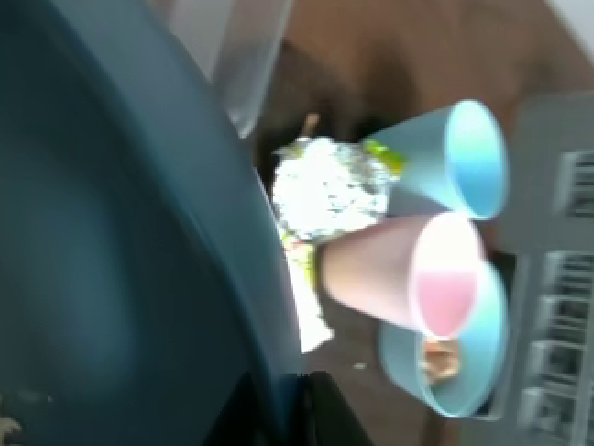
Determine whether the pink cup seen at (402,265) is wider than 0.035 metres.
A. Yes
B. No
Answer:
A
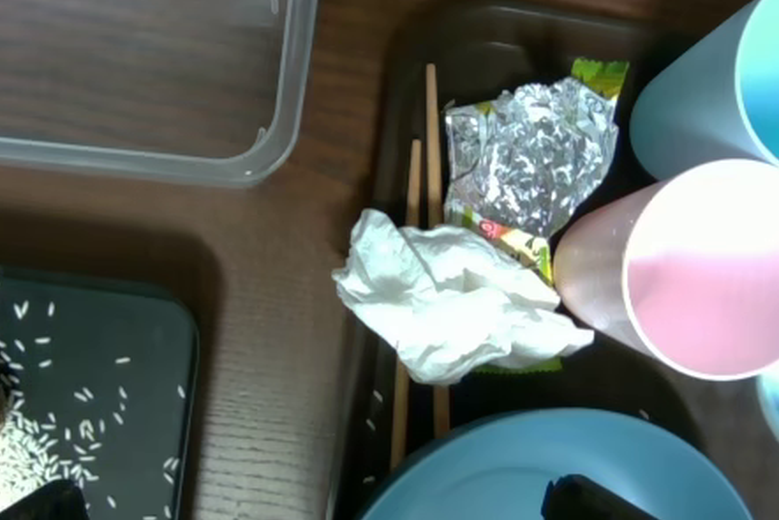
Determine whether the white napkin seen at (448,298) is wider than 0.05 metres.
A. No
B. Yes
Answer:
B
